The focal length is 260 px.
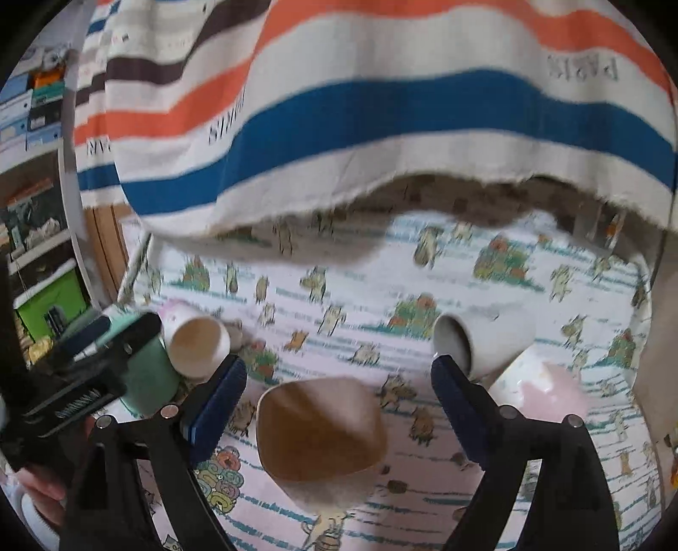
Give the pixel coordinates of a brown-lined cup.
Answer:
(322, 437)

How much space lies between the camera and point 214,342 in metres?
0.299

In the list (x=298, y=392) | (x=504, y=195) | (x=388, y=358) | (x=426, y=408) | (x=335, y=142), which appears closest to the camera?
(x=298, y=392)

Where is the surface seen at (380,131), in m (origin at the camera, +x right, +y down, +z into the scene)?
(0.039, -0.138, 0.221)

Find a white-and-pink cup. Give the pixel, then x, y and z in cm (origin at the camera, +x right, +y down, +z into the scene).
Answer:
(540, 390), at (16.5, 9.2, 15.1)

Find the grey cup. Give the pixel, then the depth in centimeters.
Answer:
[480, 339], 22.2 centimeters

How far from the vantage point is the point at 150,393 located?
0.206 m

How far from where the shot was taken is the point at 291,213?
0.243 metres

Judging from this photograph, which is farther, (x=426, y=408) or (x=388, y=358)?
(x=388, y=358)

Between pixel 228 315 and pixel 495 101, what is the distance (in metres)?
0.445

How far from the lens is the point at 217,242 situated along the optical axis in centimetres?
41.1

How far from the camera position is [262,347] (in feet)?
1.061

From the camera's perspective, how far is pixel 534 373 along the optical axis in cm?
16.3

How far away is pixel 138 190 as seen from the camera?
33.2 centimetres

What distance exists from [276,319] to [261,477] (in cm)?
23.7

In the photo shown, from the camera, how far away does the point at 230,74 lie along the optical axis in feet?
0.858

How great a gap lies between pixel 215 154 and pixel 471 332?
37.9 cm

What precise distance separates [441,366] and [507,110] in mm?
224

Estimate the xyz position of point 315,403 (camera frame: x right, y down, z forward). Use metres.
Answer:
(-0.015, 0.083, 0.155)

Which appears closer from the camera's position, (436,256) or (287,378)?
(287,378)
